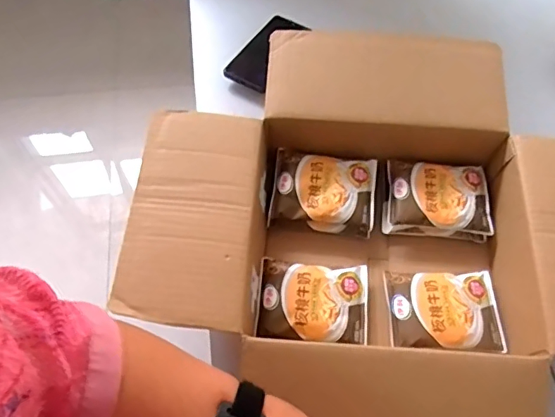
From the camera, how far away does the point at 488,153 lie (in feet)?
2.105

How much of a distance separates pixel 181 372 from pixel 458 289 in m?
0.385

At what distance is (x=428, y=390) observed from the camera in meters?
0.492

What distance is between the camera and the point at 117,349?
1.090ft

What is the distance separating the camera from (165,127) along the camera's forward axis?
1.940 feet

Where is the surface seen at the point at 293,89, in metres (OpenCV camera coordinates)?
(0.020, -0.149, 0.623)

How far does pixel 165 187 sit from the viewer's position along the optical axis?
559mm

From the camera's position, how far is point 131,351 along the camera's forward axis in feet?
1.101

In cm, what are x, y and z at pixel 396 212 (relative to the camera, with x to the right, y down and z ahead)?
(15.2, 0.5, 63.6)

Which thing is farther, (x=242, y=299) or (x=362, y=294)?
(x=362, y=294)

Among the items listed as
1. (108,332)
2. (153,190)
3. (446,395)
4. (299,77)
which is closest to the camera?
(108,332)

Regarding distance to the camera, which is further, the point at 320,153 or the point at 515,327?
the point at 320,153

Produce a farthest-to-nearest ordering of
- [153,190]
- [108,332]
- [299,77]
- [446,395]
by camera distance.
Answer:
[299,77] → [153,190] → [446,395] → [108,332]

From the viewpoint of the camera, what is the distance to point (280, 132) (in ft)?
2.088

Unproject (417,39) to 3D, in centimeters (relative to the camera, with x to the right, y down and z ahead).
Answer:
(18.3, -22.1, 65.3)

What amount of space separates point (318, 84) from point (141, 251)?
29.9cm

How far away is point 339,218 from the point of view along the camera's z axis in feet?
2.071

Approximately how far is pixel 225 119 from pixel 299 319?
252mm

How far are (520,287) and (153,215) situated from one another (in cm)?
41.5

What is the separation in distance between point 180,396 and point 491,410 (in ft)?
1.055

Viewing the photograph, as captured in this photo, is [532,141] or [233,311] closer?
[233,311]

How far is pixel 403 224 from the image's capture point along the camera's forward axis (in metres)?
0.645

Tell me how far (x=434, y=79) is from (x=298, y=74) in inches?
6.80
